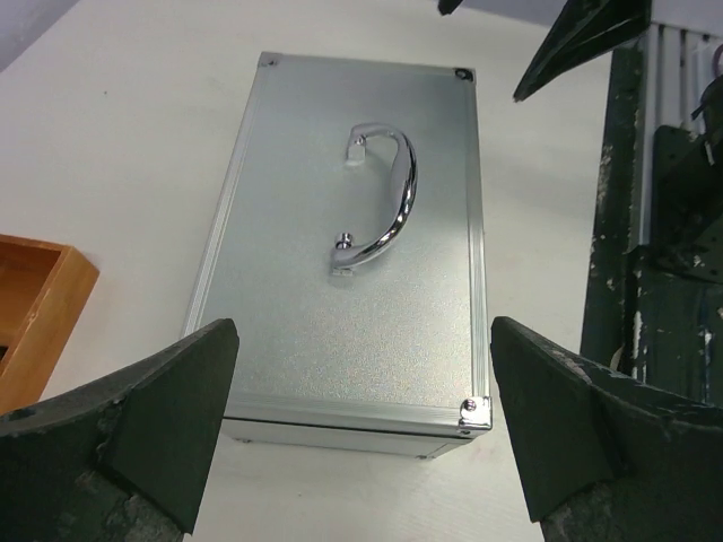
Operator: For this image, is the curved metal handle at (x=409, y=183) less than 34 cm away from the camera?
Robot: yes
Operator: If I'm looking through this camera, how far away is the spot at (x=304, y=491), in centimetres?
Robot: 32.9 cm
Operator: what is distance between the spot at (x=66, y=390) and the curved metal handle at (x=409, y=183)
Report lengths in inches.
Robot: 12.9 in
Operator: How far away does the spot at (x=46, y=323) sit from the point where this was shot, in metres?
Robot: 0.347 m
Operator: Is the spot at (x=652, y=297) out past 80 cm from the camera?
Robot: no
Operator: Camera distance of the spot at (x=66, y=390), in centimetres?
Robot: 35.5 cm
